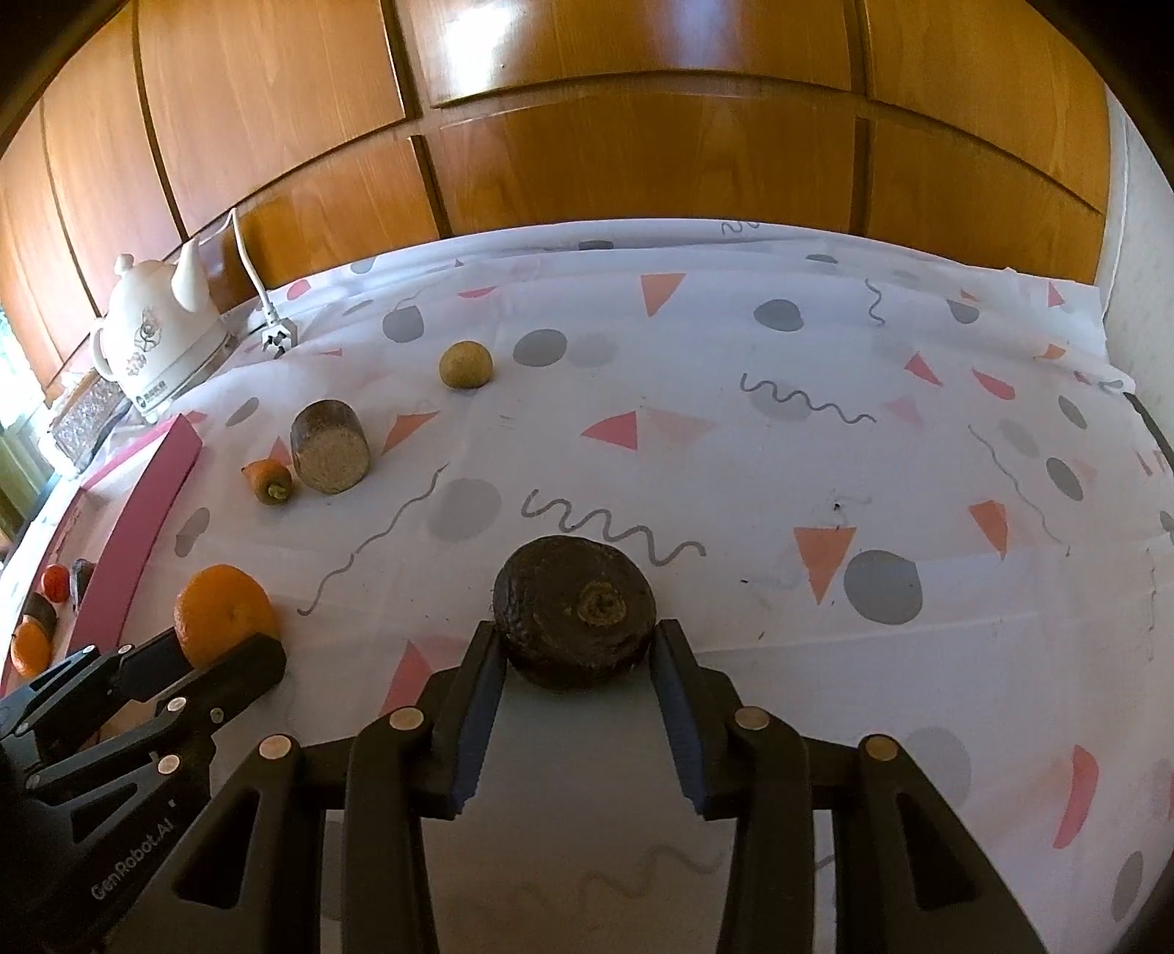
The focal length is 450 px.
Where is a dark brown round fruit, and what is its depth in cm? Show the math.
Location: (572, 604)
Opposite edges: (502, 636), (647, 581)
Apparent size = sqrt((647 - 502)^2 + (636 - 581)^2) = 155 px
Actual size ≈ 4.1 cm
Depth = focal length * actual size / apparent size = 450 * 4.1 / 155 = 11.9 cm
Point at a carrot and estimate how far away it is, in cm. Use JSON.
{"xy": [271, 481], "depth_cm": 17.1}
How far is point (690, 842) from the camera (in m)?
0.084
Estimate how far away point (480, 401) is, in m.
0.212
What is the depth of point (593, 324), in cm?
23.8
